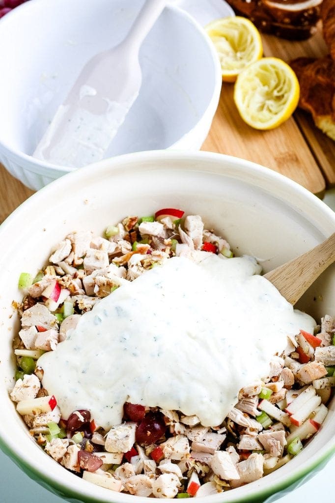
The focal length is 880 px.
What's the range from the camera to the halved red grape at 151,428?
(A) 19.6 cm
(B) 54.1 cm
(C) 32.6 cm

B

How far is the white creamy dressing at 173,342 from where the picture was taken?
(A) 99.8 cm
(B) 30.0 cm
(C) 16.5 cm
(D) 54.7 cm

D

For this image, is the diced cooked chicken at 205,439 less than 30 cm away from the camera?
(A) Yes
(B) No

B

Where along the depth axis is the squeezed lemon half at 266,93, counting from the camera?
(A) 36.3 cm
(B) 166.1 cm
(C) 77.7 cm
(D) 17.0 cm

C

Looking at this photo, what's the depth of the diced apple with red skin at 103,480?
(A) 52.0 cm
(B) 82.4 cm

A

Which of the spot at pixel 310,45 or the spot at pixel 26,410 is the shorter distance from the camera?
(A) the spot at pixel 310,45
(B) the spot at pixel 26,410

B

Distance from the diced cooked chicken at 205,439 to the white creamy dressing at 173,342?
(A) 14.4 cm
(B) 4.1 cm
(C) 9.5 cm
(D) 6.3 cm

D

